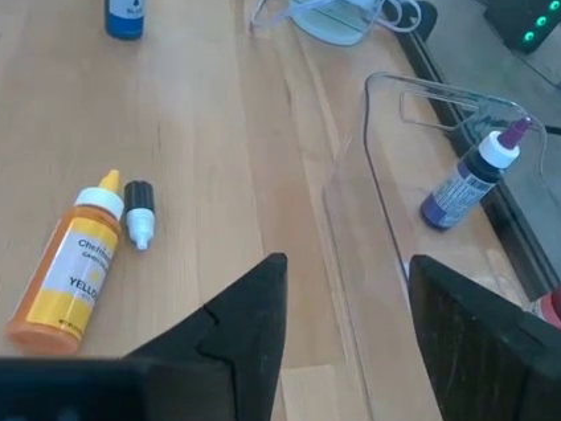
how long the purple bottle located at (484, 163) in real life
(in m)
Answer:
About 0.122m.
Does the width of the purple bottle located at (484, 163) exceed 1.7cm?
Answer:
Yes.
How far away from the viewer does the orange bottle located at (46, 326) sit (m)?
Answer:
About 0.209m.
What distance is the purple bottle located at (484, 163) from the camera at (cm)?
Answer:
About 34.0cm.
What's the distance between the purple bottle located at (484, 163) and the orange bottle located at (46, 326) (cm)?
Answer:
About 31.1cm.
